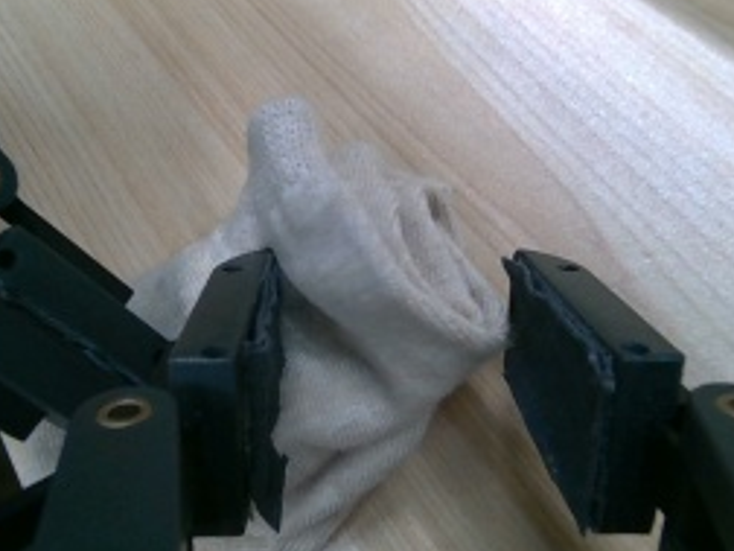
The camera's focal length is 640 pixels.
Is the spot at pixel (91, 91) or the spot at pixel (505, 167) the nearer one?
Answer: The spot at pixel (505, 167)
In the actual world, the spot at pixel (557, 138) is how far from the spot at pixel (278, 243)?
Answer: 3 inches
What's the distance from my viewpoint to the spot at pixel (278, 243)?
Answer: 3 inches
